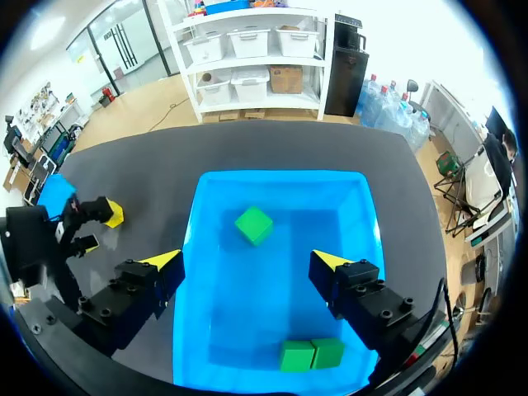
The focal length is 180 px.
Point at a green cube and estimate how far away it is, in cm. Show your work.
Pixel: (253, 223)
Edges: (243, 213), (266, 236)
Span in the image = √((266 − 243)² + (236 − 213)²) = 33 px
Actual span ≈ 3.5 cm
Distance = focal length × actual span / span in the image = 180 × 3.5 / 33 = 19.1 cm
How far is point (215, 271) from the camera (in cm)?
18.1
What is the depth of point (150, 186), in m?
0.264
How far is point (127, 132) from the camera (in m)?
1.642
